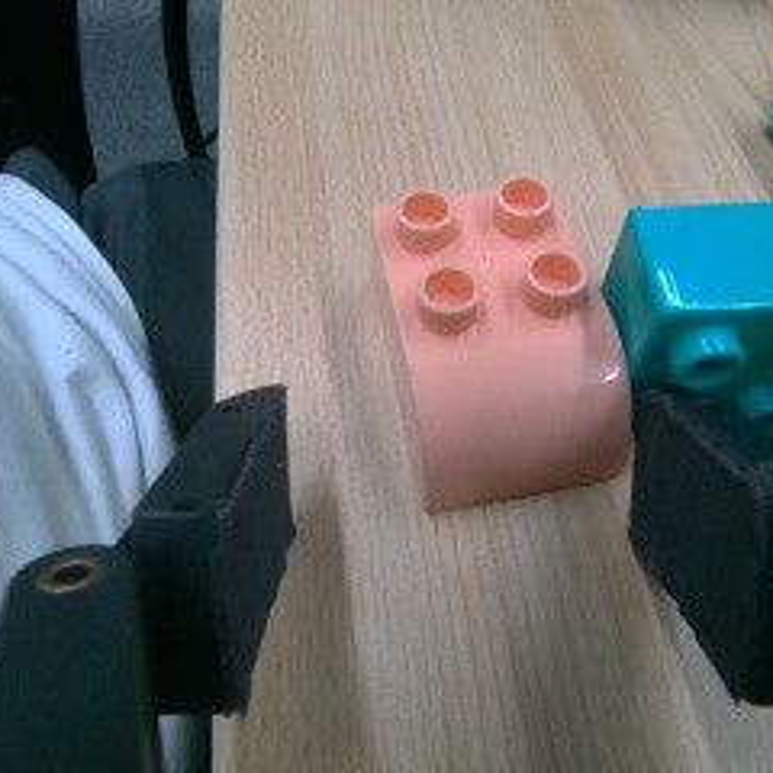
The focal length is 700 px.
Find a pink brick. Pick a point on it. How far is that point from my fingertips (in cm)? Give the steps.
Where the fingertips would meet: at (460, 427), depth ≈ 11.2 cm
Pink brick: at (504, 346), depth ≈ 10.1 cm
Forward = object depth - fingertip depth = 10.1 - 11.2 = -1.1 cm
Right of the fingertips ≈ 0.5 cm
Down from the fingertips ≈ -1.2 cm
Total distance = √(forward² + right² + down²) = √((-1.1)² + 0.5² + (-1.2)²) = 1.7 cm
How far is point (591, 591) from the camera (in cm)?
10.3
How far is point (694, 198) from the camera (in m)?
0.144
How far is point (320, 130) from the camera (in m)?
0.154
